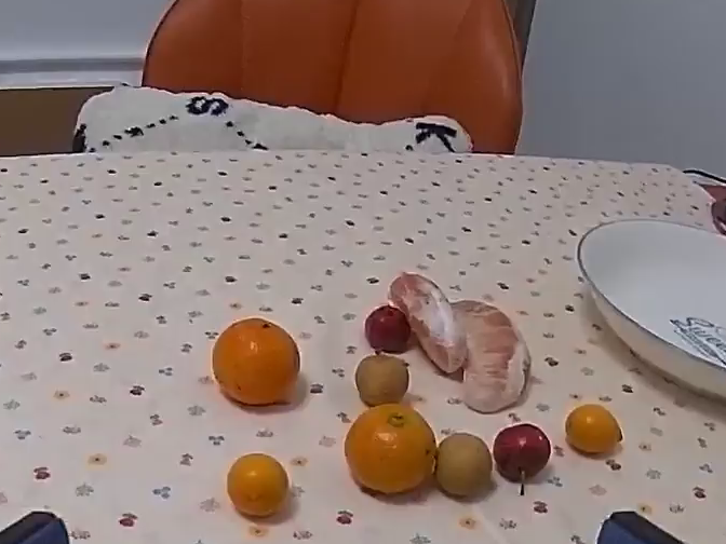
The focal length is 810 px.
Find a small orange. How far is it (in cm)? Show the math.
Position in the image: (256, 483)
Opposite edges: (258, 453), (258, 520)
Size in pixels = 520 - 453 = 67 px
Real size ~ 2.7 cm
Distance from the camera = focal length * real size / size in pixels = 810 * 2.7 / 67 = 32.6 cm
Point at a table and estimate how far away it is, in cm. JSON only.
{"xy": [0, 364], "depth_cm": 38.6}
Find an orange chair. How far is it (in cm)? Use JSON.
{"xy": [335, 40], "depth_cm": 100.0}
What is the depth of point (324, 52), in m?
1.004
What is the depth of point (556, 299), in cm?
51.5
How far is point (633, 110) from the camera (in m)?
1.582
